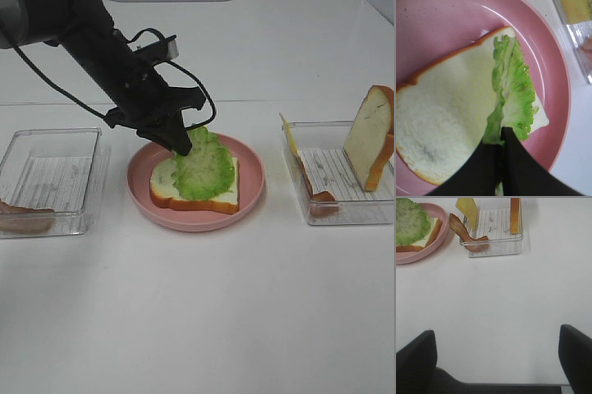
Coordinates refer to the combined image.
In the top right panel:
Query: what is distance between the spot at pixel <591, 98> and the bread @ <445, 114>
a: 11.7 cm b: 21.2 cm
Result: b
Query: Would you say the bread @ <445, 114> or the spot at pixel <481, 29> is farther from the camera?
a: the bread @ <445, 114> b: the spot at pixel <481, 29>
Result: b
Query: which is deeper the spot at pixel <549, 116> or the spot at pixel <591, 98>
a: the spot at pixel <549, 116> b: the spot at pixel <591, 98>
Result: b
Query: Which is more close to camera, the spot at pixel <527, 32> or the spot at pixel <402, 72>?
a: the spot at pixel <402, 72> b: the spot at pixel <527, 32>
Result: a
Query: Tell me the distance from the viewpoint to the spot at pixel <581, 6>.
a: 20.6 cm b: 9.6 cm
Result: a
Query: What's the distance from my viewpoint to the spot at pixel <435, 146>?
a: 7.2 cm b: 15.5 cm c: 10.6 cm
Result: b
